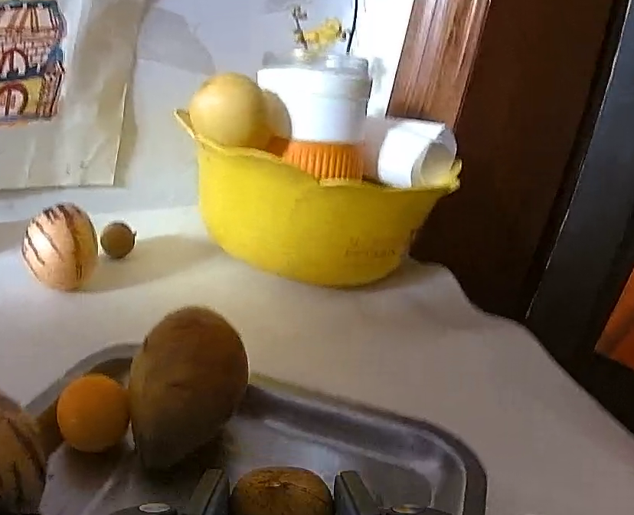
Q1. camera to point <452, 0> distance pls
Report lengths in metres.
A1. It's 0.443 m away.

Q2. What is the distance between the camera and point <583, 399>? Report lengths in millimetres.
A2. Around 365 mm.

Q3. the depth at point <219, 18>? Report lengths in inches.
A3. I'd say 18.1 in.

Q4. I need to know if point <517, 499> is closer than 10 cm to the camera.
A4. No.

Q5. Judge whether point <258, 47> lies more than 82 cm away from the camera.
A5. No.

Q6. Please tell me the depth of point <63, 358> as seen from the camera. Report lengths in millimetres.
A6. 284 mm from the camera.

